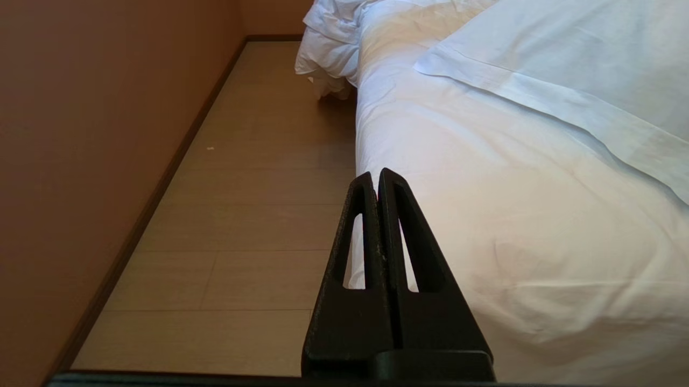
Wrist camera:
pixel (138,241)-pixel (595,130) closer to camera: pixel (595,130)
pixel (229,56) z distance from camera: 80.8 inches
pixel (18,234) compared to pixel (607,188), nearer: pixel (607,188)
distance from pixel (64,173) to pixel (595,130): 44.0 inches
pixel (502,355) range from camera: 15.7 inches
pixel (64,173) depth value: 34.2 inches
